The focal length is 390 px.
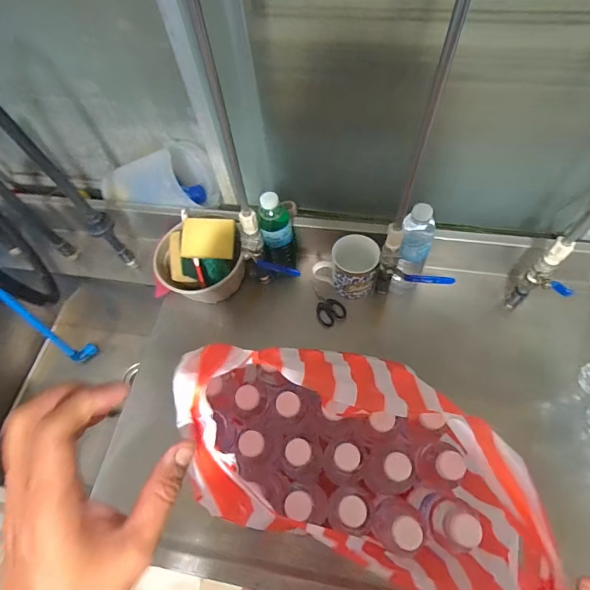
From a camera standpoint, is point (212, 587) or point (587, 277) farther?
point (212, 587)

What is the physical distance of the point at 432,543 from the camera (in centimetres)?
46.9

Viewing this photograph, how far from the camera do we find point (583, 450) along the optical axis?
0.628 metres

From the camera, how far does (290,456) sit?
0.476 m

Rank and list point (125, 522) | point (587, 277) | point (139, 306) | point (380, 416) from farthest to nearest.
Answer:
point (139, 306), point (587, 277), point (380, 416), point (125, 522)

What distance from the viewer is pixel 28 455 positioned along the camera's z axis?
0.212 meters

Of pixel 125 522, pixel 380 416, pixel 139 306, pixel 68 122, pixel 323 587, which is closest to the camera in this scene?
pixel 125 522

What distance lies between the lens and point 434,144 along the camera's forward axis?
2.445ft

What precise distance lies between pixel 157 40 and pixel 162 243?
0.338 meters

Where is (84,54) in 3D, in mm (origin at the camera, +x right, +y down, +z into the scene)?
(-369, -421, 677)

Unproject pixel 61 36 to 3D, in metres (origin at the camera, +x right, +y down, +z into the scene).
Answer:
(-0.393, -0.434, 0.649)

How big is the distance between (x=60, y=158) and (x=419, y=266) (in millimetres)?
847

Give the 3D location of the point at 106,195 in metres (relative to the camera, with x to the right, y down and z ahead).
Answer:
(-0.404, -0.213, 0.830)

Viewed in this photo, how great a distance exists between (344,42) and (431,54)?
165 millimetres

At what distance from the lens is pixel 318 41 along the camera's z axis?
745mm

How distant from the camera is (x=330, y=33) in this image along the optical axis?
73.3 centimetres

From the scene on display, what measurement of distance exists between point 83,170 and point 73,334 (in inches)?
20.24

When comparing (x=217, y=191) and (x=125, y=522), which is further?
(x=217, y=191)

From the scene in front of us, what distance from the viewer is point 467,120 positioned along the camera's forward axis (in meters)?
0.737

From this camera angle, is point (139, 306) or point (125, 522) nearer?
point (125, 522)

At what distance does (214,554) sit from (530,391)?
2.325 ft

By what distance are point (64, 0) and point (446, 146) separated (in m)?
0.680

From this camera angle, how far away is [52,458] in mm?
210
